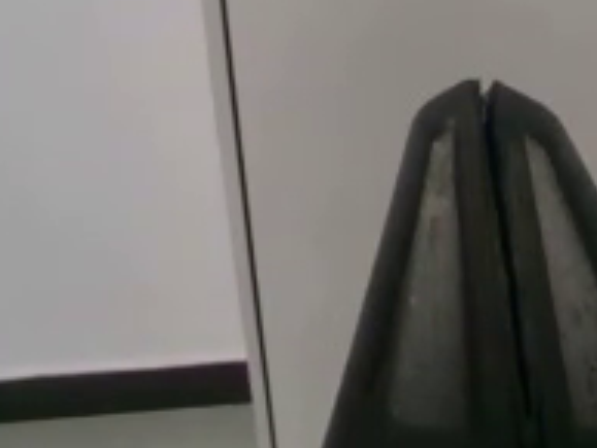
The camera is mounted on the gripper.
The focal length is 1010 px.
<question>Which is at a greater distance from the camera, the spot at (63, 165) or the spot at (273, 381)?</question>
<answer>The spot at (63, 165).</answer>
<question>How far does the camera sit from the spot at (109, 298)?</question>
<answer>Around 1.094 m.</answer>
<question>Say whether the spot at (171, 431) is located less than 1.6 m from the camera that shot this. Answer yes or no.</question>
<answer>Yes.</answer>
<question>Does the spot at (78, 431) fall at a range of less than 2 m from the camera? Answer yes or no.</question>
<answer>Yes.</answer>
<question>Camera-to-spot at (199, 372) range?</question>
<answer>Around 1.182 m.</answer>
